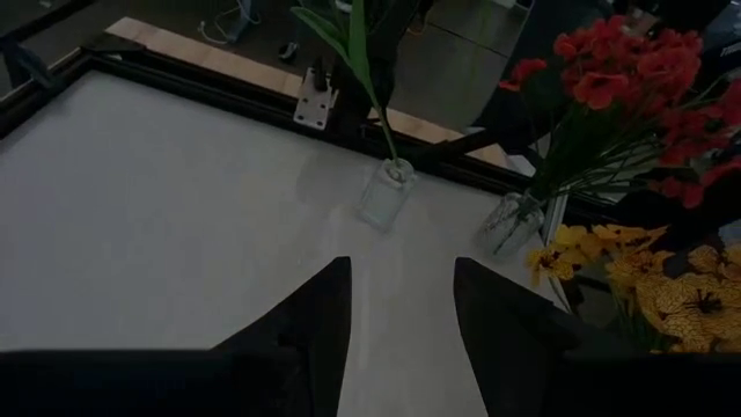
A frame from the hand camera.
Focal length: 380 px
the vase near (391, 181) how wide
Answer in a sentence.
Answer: The true width of the vase near (391, 181) is 0.050 m.
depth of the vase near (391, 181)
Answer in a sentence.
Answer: The distance between the camera and the vase near (391, 181) comes out to 0.479 m.
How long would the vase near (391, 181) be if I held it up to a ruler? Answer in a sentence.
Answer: The estimated length of the vase near (391, 181) is 0.098 m.
